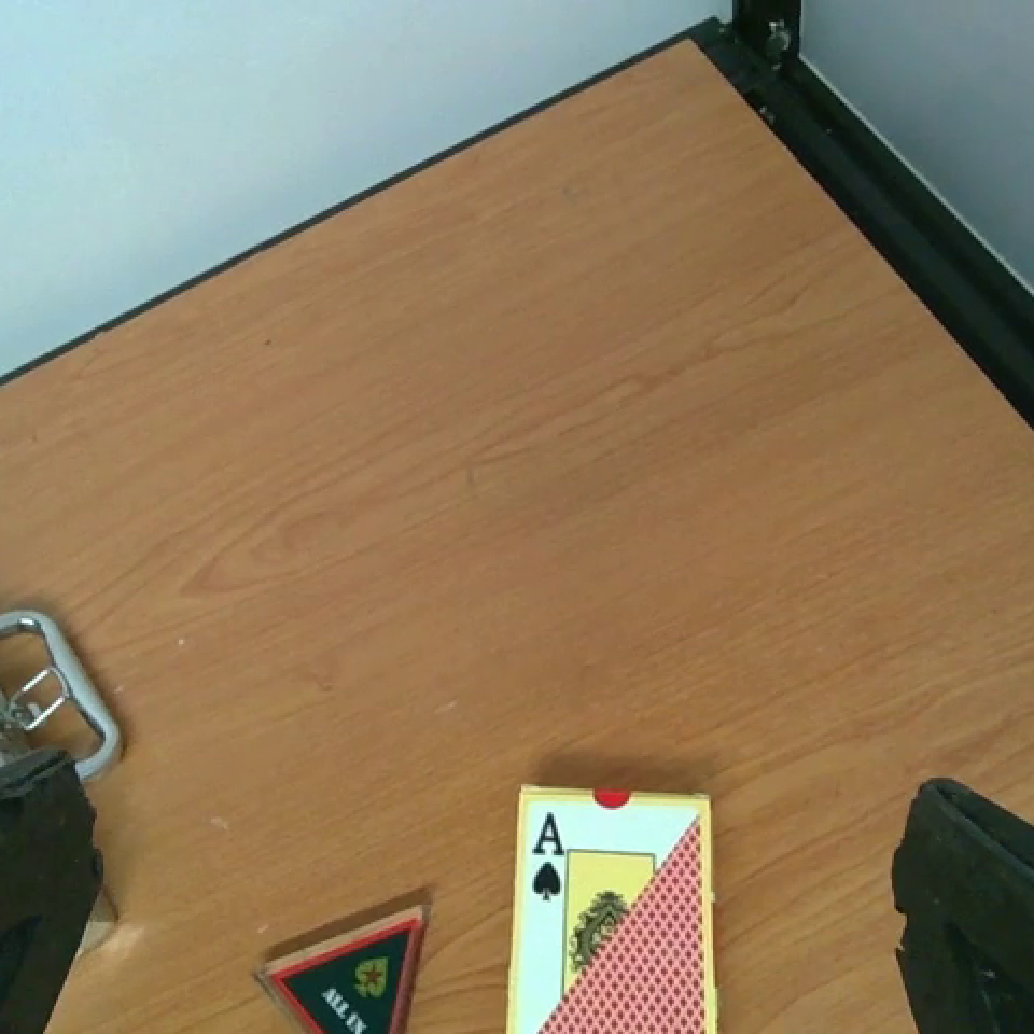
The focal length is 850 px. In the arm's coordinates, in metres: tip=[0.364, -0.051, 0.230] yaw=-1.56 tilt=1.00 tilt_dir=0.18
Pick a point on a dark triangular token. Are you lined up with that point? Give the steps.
Dark triangular token: pixel (345, 985)
Spot straight below the gripper: (674, 905)
Gap right in the image ≈ -0.119 m
Gap up in the image ≈ -0.023 m
Image right, in the arm's axes = (cos(yaw), sin(yaw)) = (cos(-1.56), sin(-1.56)) = (0.011, -1.000)
Image up, in the arm's axes = (-sin(yaw), cos(yaw)) = (1.000, 0.011)
Move = gap right × image right + gap up × image up = -0.119 × (0.011, -1.000) + (-0.023) × (1.000, 0.011) = (-0.024, 0.119) m
Goal = tip + move = (0.364, -0.051) + (-0.024, 0.119) = (0.340, 0.068) m
Length of the move = √((-0.024)² + 0.119²) = 0.121 m
Lined up (within 0.02 m)? 0.121 ≥ 0.02, so no
